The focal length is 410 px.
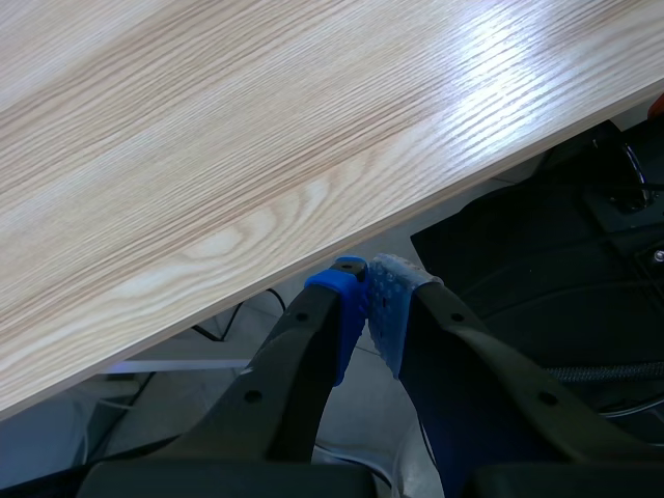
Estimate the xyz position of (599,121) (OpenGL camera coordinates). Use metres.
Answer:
(0.117, 0.060, -0.179)

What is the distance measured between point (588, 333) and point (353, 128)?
284 millimetres

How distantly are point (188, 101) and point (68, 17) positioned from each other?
0.456 feet

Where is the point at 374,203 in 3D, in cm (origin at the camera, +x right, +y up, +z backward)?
(1.8, 2.5, -19.4)

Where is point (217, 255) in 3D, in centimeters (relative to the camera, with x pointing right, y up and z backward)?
(-6.1, 0.1, -21.2)

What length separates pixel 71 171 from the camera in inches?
10.02

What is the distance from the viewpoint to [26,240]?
0.25m

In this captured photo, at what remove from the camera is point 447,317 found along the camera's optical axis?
0.09 m

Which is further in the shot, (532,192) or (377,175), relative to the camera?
(532,192)

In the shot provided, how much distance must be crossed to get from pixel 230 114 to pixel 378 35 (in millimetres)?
90

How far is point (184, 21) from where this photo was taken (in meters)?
0.26

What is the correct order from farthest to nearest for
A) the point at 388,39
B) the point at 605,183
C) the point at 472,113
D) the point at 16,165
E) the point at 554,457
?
1. the point at 605,183
2. the point at 16,165
3. the point at 388,39
4. the point at 472,113
5. the point at 554,457

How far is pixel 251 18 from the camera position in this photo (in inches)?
9.46

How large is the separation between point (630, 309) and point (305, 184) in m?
0.31

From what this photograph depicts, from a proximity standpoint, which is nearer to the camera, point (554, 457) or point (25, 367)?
point (554, 457)

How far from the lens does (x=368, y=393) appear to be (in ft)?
2.76

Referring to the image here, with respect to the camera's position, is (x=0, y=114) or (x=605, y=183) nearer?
(x=0, y=114)

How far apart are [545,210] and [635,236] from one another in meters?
0.07

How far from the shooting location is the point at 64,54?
0.28m

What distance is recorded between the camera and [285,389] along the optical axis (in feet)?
0.23

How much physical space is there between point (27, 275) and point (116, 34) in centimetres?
16.7

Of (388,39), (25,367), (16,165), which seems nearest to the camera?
(388,39)

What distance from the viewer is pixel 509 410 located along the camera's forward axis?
65 millimetres
